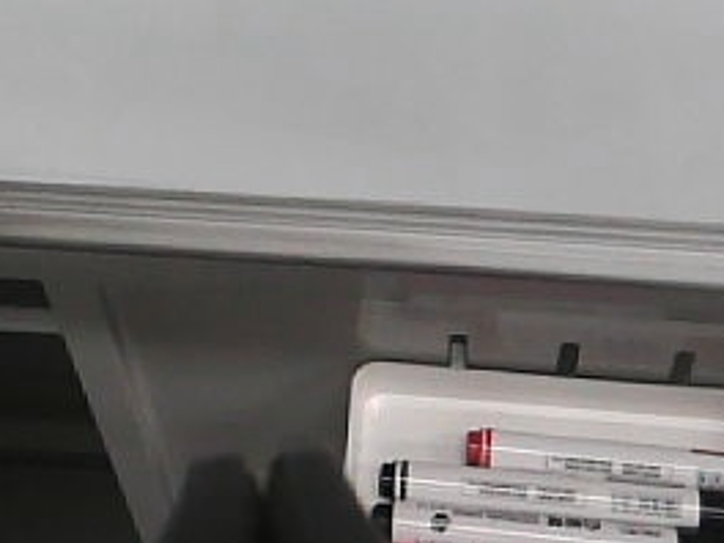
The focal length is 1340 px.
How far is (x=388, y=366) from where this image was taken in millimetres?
509

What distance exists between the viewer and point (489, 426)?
51.1 centimetres

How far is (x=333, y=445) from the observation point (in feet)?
1.87

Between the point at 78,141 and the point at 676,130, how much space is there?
6.57 inches

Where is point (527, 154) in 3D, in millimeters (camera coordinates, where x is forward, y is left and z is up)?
(372, -46, 32)

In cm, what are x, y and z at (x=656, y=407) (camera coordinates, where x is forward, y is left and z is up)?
(51.2, -10.9, -5.0)

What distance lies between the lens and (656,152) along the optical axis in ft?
1.21

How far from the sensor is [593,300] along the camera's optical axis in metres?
0.40

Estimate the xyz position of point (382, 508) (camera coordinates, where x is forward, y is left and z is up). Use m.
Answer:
(0.494, -0.007, -0.085)

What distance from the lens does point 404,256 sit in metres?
0.38

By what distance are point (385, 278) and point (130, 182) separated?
0.261 feet

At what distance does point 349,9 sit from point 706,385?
0.23 m

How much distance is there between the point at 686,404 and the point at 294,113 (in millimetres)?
216

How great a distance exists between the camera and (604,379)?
0.52m

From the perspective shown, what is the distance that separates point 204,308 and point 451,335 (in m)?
0.09

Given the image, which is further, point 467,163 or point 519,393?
point 519,393

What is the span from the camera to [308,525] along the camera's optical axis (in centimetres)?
9.9

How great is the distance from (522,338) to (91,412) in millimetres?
194

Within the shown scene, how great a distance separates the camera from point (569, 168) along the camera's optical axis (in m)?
0.37

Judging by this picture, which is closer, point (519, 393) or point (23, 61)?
point (23, 61)
